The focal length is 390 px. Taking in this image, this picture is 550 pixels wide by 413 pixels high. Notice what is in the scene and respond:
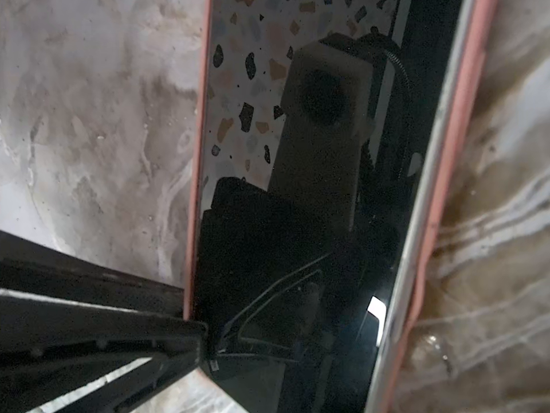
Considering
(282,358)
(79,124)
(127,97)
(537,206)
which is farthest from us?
(79,124)

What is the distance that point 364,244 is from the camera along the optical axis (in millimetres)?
90

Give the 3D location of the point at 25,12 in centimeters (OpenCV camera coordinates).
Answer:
(-10.9, -7.8, 19.1)

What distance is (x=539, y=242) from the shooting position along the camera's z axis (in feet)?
0.25

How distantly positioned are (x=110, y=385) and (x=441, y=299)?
0.10m

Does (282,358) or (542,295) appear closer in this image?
(542,295)

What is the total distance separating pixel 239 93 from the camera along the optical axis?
4.38 inches

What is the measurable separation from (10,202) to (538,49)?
24.7cm

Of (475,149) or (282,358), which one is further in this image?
(282,358)

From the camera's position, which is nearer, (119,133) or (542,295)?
(542,295)

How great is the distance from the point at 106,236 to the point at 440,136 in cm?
14.5

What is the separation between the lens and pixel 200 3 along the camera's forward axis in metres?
0.13

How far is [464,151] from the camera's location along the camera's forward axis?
0.09m

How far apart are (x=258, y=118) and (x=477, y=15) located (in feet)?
0.18

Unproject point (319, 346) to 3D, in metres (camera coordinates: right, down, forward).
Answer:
(0.012, 0.035, 0.098)

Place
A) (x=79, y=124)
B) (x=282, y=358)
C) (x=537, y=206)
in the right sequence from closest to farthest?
(x=537, y=206) < (x=282, y=358) < (x=79, y=124)

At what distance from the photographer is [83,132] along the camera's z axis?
174 mm

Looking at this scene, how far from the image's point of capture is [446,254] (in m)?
0.09

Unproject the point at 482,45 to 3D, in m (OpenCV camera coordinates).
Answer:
(0.043, -0.030, 0.079)

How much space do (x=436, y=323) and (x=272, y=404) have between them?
0.172ft

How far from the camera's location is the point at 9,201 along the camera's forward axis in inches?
8.89

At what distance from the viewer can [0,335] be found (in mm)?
87

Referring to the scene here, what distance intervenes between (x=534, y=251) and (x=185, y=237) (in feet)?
0.36
